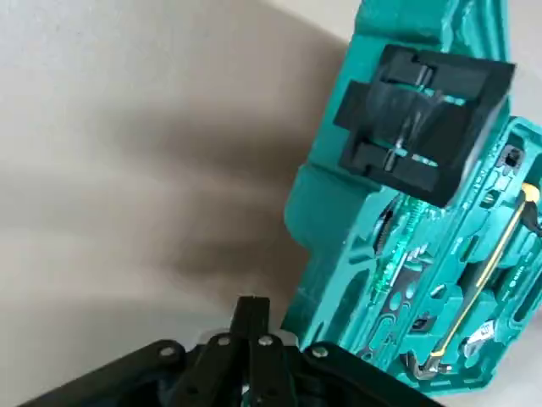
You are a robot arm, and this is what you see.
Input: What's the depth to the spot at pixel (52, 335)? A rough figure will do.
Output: 24 centimeters.
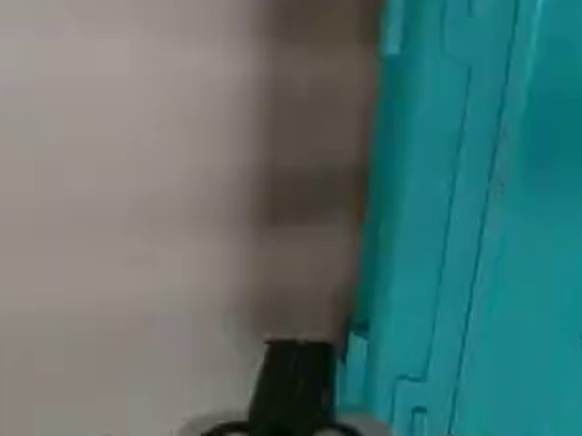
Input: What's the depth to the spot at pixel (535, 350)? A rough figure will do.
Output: 25 centimeters.
